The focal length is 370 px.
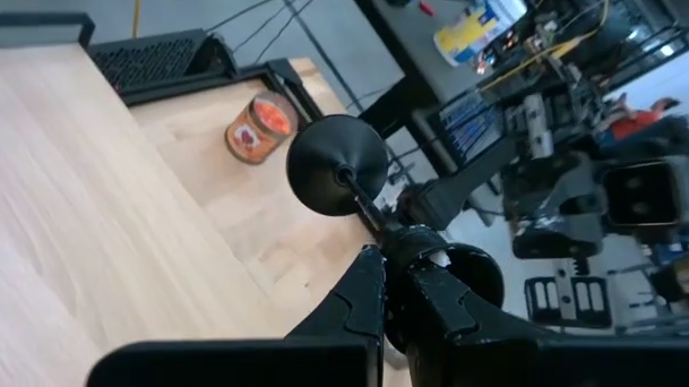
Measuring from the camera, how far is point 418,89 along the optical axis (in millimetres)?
893

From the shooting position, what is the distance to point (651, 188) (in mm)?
250

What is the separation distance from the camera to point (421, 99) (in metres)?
0.897

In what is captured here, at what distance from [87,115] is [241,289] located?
7.30 inches

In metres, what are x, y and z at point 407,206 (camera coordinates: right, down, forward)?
(0.113, 0.023, 0.650)

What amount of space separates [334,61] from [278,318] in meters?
2.319

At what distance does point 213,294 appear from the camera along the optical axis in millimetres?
295

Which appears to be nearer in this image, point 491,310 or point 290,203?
point 491,310

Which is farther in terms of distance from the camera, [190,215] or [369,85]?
[369,85]

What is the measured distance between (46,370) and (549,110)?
37.5 centimetres

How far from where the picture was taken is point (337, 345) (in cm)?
3.5

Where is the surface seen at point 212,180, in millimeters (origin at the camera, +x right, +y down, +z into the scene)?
(-184, -18, 512)

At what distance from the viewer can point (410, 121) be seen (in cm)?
92.6

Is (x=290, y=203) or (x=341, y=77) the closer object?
(x=290, y=203)

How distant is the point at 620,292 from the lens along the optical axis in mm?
260

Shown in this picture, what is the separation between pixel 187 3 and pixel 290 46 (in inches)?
23.37

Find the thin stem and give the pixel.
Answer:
(369, 207)

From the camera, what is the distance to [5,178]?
238 millimetres
